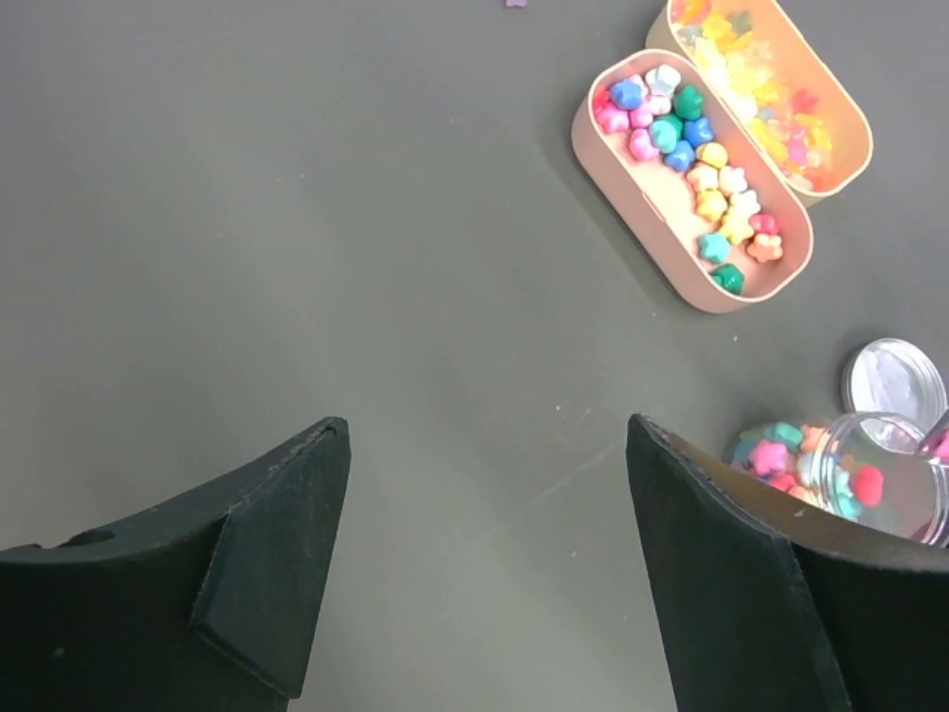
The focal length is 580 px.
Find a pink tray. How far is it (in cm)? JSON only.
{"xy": [654, 206], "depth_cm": 37.9}
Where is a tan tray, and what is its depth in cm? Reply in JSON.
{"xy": [798, 63], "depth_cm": 44.1}
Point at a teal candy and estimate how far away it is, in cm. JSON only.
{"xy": [786, 433], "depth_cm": 38.1}
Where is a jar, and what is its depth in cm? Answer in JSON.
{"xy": [851, 466], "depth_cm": 34.5}
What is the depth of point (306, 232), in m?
0.37
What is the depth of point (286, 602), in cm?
10.5
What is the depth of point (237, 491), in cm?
9.5
